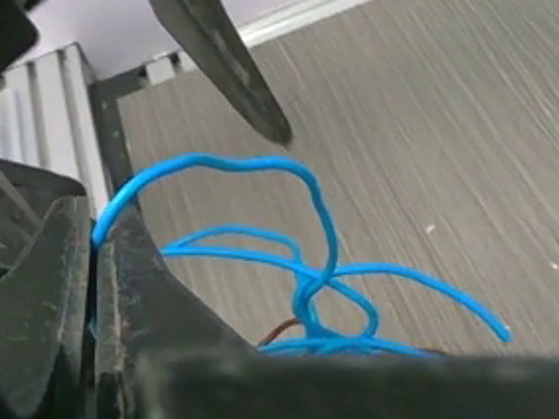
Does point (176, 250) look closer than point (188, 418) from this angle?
No

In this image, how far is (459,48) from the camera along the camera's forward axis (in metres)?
0.62

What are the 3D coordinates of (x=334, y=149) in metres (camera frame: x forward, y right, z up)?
(0.590, 0.034, 0.041)

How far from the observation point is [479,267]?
51.3 cm

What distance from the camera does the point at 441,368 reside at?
0.121 feet

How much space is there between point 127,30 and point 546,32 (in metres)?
0.34

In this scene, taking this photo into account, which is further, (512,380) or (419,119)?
(419,119)

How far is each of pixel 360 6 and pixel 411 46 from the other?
6.5cm

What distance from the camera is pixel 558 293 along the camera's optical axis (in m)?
0.49

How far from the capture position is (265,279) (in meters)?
0.54

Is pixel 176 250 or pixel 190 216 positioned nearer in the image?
pixel 176 250

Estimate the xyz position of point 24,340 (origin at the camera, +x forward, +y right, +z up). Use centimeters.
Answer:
(8.3, -2.5, -1.3)

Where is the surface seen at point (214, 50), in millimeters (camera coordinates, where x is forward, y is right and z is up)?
(214, -17, 40)

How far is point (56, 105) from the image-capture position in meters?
0.69

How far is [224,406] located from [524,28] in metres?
0.62

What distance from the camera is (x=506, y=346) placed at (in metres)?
0.48

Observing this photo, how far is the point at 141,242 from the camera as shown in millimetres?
118

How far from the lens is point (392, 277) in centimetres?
52.0

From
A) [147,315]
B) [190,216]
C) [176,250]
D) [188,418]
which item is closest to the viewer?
[188,418]

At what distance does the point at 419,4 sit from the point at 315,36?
0.08 metres

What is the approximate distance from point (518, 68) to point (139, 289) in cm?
53.7

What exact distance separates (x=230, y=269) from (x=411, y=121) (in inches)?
6.19

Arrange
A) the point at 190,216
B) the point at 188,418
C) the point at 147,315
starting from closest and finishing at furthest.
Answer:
the point at 188,418 < the point at 147,315 < the point at 190,216
